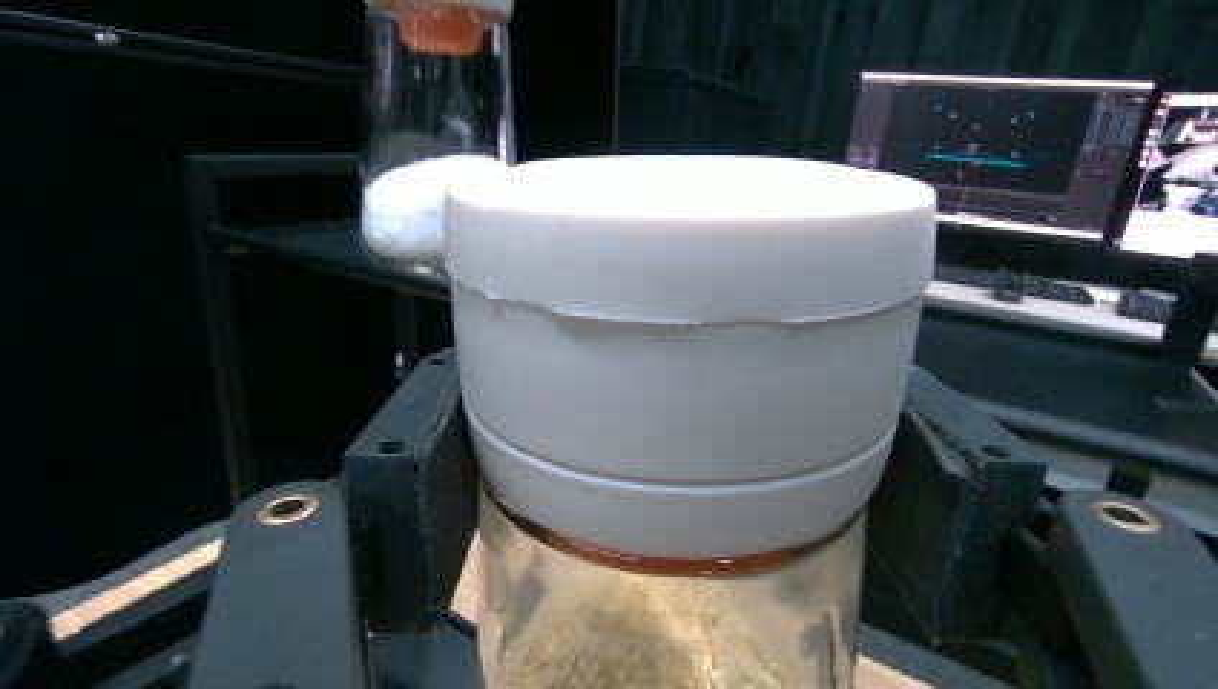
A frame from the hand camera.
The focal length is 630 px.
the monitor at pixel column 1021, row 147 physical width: 42 cm.
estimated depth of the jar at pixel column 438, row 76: 21 cm.
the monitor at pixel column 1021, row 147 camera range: 178 cm.
